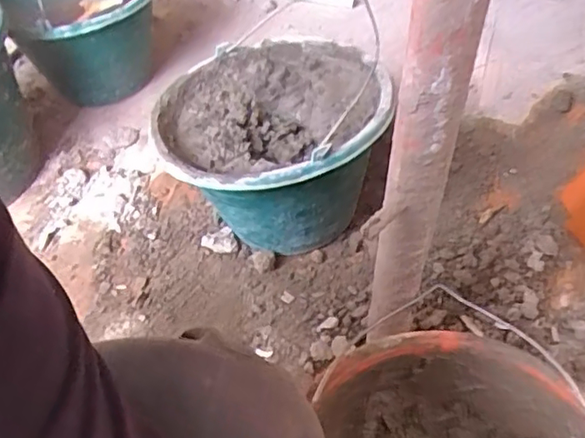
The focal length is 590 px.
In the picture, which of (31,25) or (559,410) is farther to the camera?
(31,25)

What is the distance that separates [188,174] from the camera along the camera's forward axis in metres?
0.594

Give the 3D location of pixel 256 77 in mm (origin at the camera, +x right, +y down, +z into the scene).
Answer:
(-45, -177, 733)

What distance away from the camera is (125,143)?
2.974 feet

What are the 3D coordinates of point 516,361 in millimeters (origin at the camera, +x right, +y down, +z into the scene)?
(163, 104, 429)

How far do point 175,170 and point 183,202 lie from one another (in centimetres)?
22.0

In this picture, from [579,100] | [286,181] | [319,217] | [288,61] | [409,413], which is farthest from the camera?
[579,100]

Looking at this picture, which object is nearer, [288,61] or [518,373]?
[518,373]

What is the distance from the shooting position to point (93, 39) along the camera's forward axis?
909mm

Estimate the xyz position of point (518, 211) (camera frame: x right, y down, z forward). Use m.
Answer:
(0.286, -0.010, 0.746)

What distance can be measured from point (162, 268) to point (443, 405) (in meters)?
0.403

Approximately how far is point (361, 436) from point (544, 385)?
5.67 inches

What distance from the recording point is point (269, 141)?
694 mm

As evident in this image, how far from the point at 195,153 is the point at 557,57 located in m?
0.641

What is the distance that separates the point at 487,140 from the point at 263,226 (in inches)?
14.61

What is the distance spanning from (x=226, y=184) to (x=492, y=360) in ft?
0.958

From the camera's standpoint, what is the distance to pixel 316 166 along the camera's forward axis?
0.571m

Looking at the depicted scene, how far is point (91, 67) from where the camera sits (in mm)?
940

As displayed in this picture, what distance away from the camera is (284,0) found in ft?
3.547

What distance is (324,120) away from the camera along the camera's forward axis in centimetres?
69.8

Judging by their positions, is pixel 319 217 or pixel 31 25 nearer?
pixel 319 217

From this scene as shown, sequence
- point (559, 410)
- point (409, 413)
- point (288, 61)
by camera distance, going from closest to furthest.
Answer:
point (559, 410) < point (409, 413) < point (288, 61)

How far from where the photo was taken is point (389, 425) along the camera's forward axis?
0.473m
